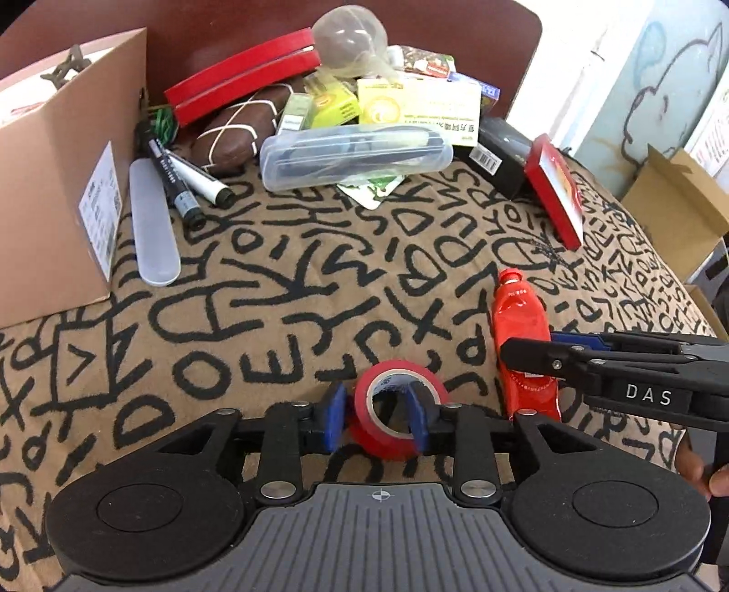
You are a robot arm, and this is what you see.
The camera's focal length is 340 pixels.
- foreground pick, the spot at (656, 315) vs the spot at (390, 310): spot at (390, 310)
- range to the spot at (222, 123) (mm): 229
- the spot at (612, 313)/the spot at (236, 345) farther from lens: spot at (612, 313)
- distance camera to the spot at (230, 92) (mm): 231
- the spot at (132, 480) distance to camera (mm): 50
